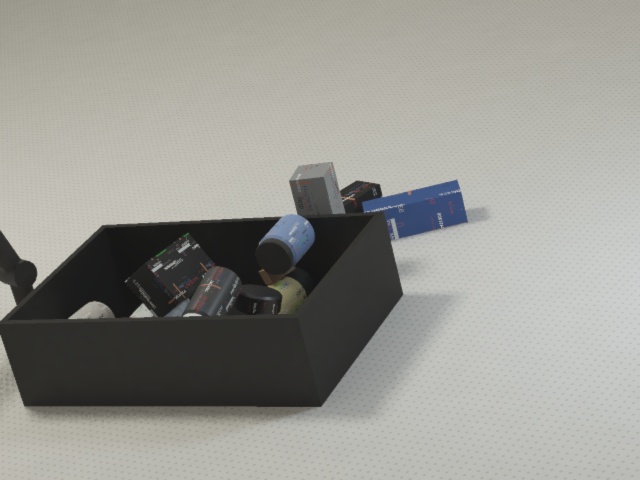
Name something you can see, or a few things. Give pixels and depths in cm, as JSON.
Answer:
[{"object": "jar", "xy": [215, 293], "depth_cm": 330.8}]

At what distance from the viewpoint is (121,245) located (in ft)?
12.225

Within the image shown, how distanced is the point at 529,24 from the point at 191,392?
1846 mm

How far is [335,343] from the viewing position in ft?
10.742

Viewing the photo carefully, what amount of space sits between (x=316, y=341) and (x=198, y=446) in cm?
26.2

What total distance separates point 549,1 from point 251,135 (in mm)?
928

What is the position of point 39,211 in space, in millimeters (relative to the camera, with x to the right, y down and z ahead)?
(-640, -65, 4387)

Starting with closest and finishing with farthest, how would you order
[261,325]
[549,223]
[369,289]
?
1. [261,325]
2. [369,289]
3. [549,223]

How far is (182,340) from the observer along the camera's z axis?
10.719 ft

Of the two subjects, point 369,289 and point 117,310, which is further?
point 117,310

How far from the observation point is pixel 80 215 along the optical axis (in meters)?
4.303

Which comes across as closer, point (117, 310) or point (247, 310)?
point (247, 310)

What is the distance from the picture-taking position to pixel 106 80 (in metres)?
5.196

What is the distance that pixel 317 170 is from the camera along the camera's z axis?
11.804ft

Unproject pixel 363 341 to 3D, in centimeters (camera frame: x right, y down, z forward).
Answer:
(7.6, 17.8, 337.6)

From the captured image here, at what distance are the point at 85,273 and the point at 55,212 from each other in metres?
0.731

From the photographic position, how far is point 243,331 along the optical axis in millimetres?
3207

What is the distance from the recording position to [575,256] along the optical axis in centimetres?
351.9
